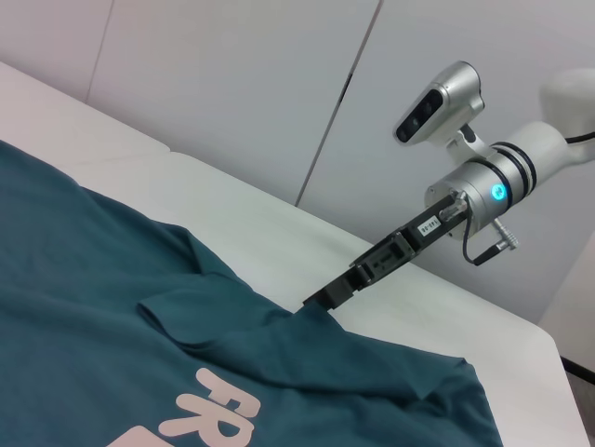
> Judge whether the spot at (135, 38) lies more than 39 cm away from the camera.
yes
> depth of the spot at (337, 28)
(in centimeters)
79.0 cm
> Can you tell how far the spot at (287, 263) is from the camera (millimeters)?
621 mm
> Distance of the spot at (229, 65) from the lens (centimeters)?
84.8 cm
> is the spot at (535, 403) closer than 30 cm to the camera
no
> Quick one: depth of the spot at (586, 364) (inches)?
94.7 in
